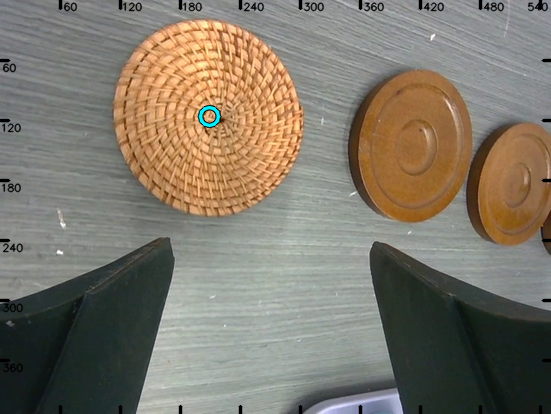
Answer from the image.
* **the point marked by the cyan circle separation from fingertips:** 3.3 in.
